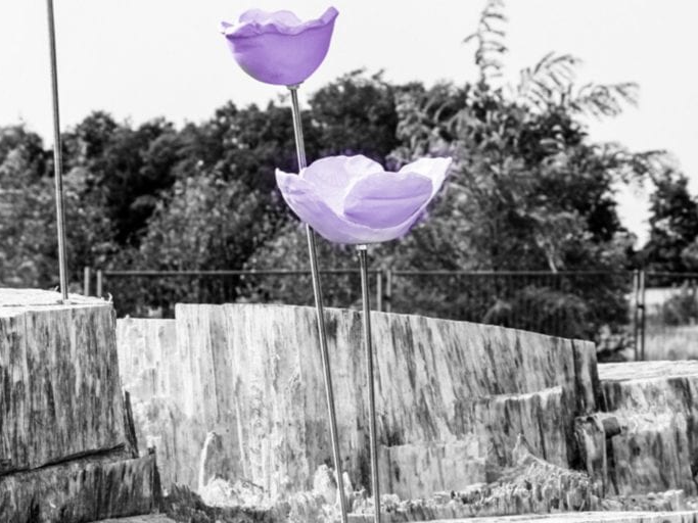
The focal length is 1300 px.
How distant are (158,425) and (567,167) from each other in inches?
313

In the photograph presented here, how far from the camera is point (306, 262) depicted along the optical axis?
11942 mm

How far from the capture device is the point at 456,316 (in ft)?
34.7

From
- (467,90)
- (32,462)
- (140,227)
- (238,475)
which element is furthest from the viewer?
(140,227)

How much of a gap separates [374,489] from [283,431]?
2.53 ft

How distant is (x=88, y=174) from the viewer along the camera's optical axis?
54.2 ft

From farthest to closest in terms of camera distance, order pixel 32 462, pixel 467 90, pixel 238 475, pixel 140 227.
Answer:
pixel 140 227, pixel 467 90, pixel 238 475, pixel 32 462

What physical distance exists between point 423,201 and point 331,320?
0.99 m

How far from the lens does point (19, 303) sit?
11.6 feet

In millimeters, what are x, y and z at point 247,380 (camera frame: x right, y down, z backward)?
(-305, 360, -3934)

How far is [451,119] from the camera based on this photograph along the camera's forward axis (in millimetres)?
12005

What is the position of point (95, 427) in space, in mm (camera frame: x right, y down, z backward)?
(-662, 434, -3413)

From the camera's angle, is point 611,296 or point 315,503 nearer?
point 315,503

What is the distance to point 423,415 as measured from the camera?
3922 mm

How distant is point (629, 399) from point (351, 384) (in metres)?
1.04

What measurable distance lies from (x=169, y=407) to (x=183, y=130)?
20.0 m

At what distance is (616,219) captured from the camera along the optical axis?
45.3ft

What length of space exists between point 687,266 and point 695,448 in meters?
18.6

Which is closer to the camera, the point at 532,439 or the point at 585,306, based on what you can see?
the point at 532,439

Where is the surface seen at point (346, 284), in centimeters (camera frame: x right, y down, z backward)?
(-2, 19, -1071)

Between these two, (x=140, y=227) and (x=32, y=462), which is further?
(x=140, y=227)

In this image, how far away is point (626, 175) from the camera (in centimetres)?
1174

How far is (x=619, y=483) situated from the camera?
4176 millimetres
